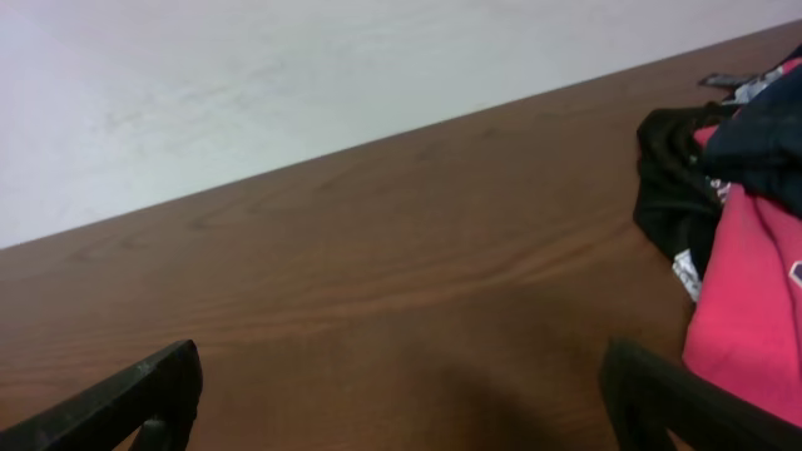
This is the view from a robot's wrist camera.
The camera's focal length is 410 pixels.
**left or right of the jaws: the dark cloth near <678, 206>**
right

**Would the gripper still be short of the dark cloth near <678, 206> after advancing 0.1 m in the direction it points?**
yes

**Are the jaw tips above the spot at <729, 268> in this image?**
no

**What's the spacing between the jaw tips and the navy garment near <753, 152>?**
roughly 0.335 m

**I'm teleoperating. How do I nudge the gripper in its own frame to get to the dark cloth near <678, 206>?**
right by 0.225 m, then down by 0.051 m, then forward by 0.232 m

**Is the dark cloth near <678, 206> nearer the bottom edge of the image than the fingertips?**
no

